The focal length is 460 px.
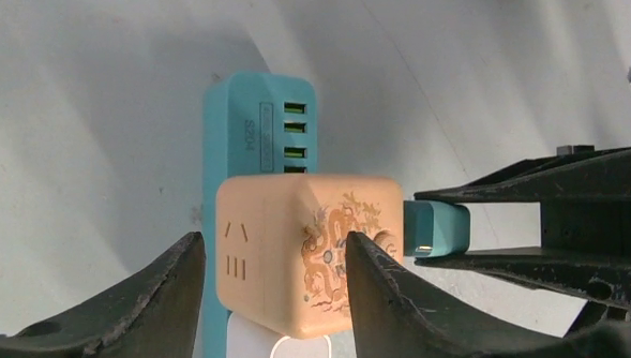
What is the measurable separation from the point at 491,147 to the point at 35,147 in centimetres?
29.6

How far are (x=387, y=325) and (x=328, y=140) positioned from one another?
0.18m

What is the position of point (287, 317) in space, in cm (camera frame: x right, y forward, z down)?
(-0.9, 15.2, 4.6)

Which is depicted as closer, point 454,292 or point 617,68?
point 454,292

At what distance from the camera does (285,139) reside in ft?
0.72

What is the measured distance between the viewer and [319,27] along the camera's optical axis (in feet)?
0.89

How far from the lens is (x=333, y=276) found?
15.9cm

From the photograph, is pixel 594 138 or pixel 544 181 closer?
pixel 544 181

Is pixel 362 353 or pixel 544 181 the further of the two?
pixel 544 181

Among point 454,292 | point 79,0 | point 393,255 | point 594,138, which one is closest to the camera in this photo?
point 393,255

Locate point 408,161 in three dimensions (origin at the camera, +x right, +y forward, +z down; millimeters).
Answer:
(60, 304, -11)

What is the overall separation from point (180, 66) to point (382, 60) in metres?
0.13

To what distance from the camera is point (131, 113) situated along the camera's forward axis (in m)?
0.21

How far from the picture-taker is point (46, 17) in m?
0.19

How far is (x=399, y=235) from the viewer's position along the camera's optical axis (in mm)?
180

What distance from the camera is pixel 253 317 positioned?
6.59 inches

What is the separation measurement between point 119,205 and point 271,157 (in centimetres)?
7.4

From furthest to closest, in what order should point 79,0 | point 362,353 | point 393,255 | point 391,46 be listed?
point 391,46 → point 79,0 → point 393,255 → point 362,353

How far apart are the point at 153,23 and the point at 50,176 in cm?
8.7

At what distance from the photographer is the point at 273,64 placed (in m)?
0.25

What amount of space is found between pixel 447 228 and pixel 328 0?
14.9cm

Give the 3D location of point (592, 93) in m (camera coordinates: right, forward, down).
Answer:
(0.245, 0.426, -0.075)

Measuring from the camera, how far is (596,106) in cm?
42.8
